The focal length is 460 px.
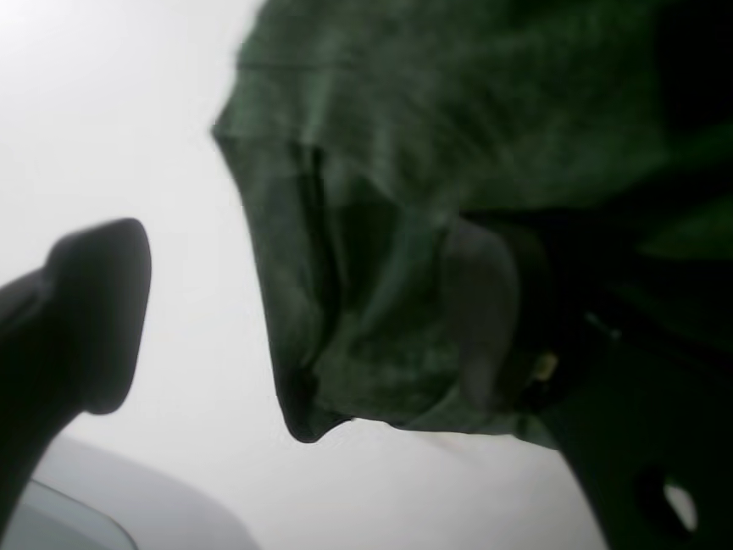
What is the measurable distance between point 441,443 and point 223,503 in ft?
0.667

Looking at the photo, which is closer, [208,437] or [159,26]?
[159,26]

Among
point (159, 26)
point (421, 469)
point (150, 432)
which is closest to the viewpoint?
point (159, 26)

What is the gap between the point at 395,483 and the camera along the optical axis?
0.235 m

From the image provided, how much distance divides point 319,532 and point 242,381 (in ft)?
0.416

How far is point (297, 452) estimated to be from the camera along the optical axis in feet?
0.828

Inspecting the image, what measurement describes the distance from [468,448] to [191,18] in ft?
0.644

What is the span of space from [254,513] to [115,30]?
300mm

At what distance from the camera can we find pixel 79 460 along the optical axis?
403 millimetres

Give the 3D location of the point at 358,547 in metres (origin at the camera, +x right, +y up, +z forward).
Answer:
(-0.005, -0.165, 0.281)

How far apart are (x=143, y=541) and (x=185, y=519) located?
0.115m

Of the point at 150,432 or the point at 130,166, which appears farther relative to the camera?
the point at 150,432

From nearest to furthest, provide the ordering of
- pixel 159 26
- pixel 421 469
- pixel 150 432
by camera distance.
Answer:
1. pixel 159 26
2. pixel 421 469
3. pixel 150 432

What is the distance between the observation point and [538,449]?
0.189 meters

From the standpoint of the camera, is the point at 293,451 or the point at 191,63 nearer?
the point at 191,63

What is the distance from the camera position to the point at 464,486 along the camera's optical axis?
0.216 m

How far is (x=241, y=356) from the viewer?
224 millimetres

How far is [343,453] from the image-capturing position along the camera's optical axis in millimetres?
237

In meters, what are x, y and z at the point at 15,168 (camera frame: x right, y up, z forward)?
(-0.181, 0.055, 0.215)

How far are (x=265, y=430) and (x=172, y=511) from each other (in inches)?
7.99

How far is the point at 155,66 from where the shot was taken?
158mm

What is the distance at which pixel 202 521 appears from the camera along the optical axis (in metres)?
0.358

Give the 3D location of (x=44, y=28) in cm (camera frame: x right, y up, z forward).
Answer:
(-12.7, 9.8, 16.6)
